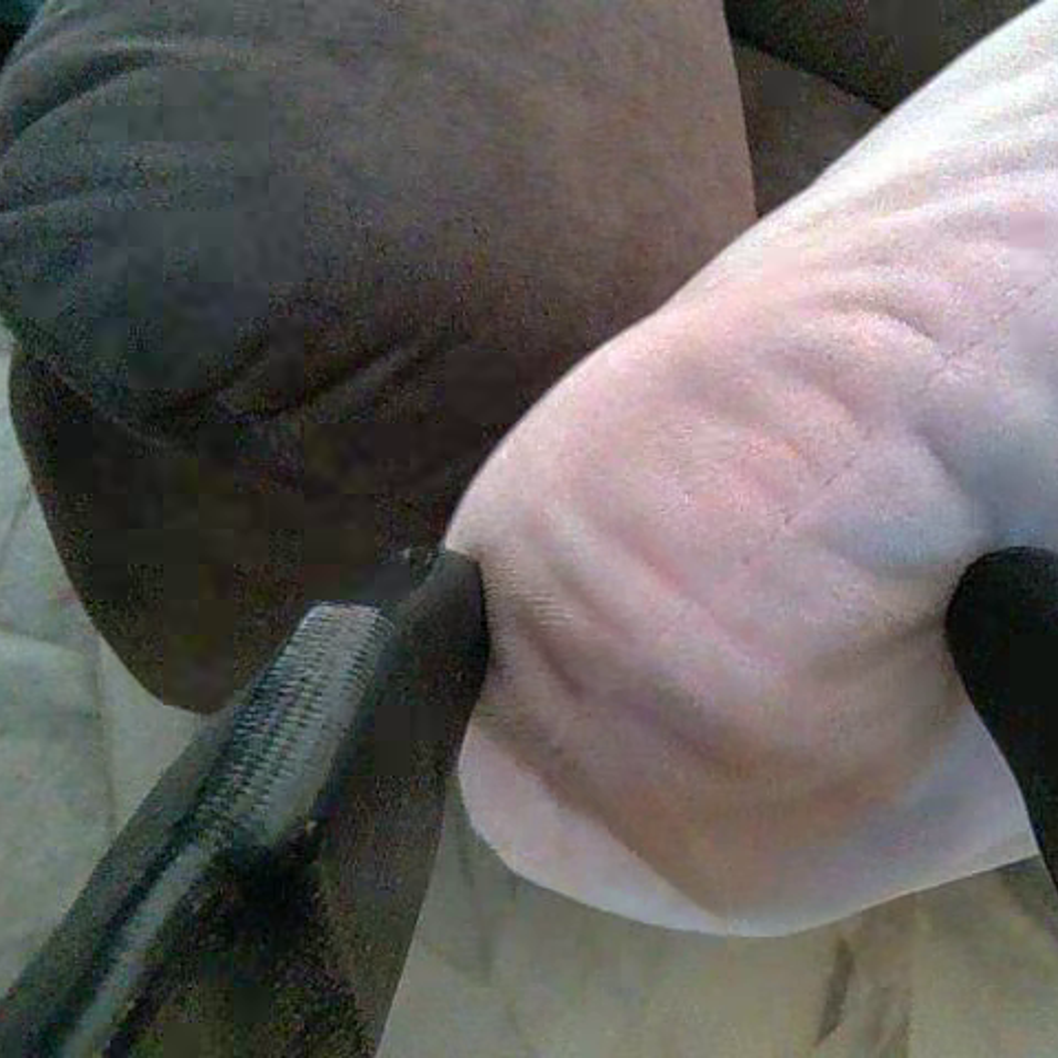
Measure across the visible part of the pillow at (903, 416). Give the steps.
Actual span ≈ 11.2 cm
Edges: (901, 108), (907, 890)
Span in the image = √((907 − 901)² + (890 − 108)²) = 782 px
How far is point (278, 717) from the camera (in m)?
0.064
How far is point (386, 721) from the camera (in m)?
0.069
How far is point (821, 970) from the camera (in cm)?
84.5
